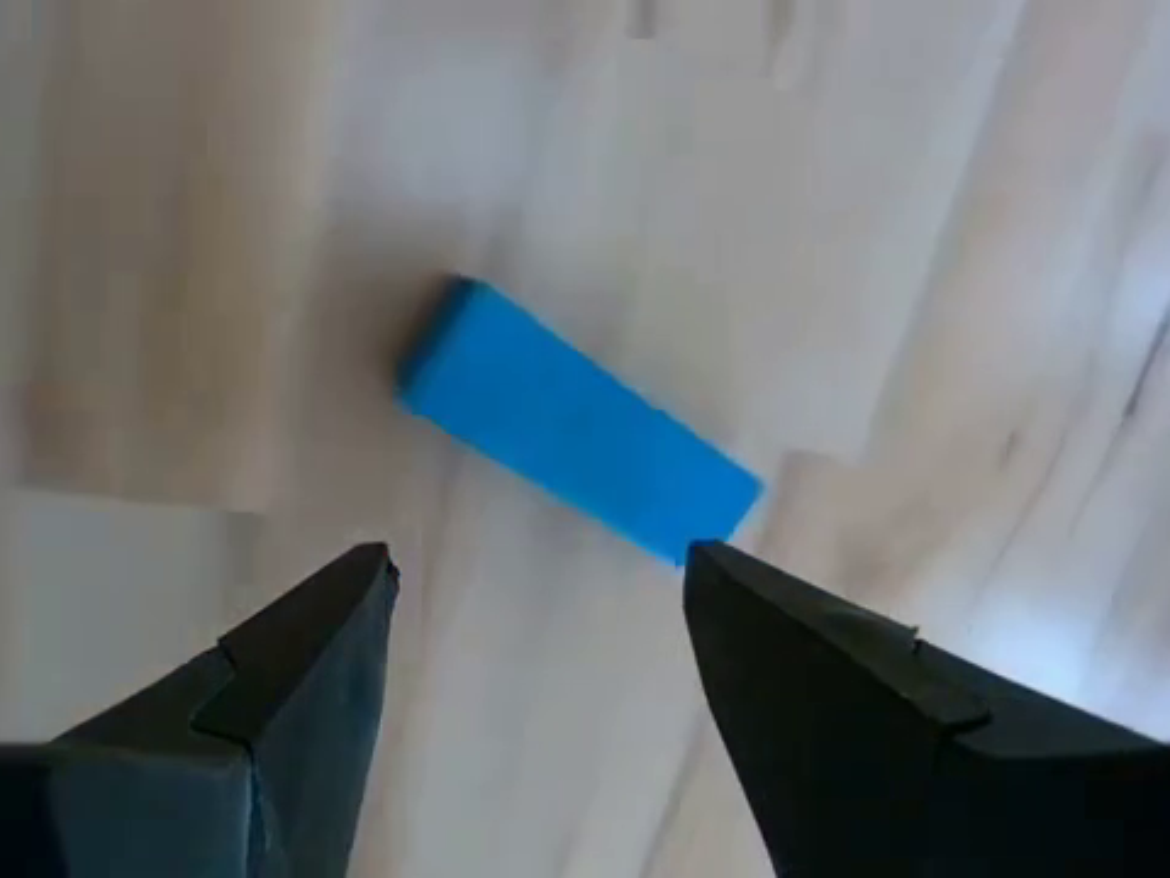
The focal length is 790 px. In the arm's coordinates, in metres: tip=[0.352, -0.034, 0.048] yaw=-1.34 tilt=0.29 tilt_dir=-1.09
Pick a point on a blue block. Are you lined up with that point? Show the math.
Blue block: pixel (517, 393)
Where the gripper would land: (447, 460)
Offset right in the picture ≈ 0.010 m
Offset up in the picture ≈ 0.016 m
Picture right, in the arm's axes = (cos(yaw), sin(yaw)) = (cos(-1.34), sin(-1.34)) = (0.229, -0.973)
Picture up, in the arm's axes = (-sin(yaw), cos(yaw)) = (0.973, 0.229)
Move = offset right × picture right + offset up × picture up = 0.010 × (0.229, -0.973) + 0.016 × (0.973, 0.229) = (0.018, -0.006) m
Goal = tip + move = (0.352, -0.034) + (0.018, -0.006) = (0.370, -0.040) m
Length of the move = √(0.018² + (-0.006)²) = 0.019 m
Lined up (within 0.02 m)? 0.019 < 0.02, so yes
